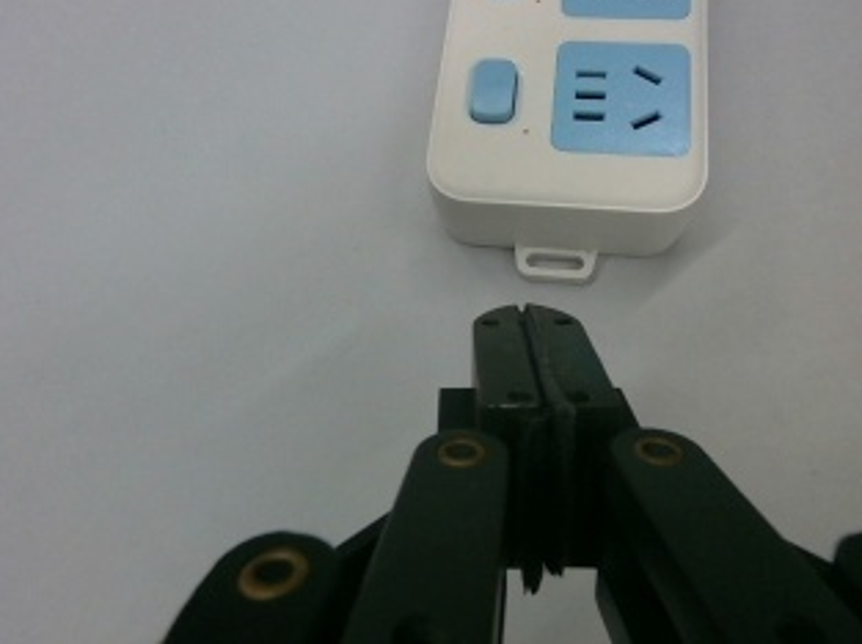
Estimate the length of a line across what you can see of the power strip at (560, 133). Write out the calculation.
Physical size ≈ 7.0 cm
Endpoints: (431, 133), (706, 133)
Size in the image = 706 - 431 = 275 px
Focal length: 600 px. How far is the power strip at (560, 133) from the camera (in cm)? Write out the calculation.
Depth = focal length × physical size / size in the image = 600 × 7.0 / 275 = 15.3 cm
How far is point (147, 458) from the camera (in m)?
0.167
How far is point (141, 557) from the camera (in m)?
0.158
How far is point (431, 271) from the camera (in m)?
0.177
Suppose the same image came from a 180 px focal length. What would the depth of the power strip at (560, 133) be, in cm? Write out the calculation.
Depth = focal length × physical size / size in the image = 180 × 7.0 / 275 = 4.6 cm
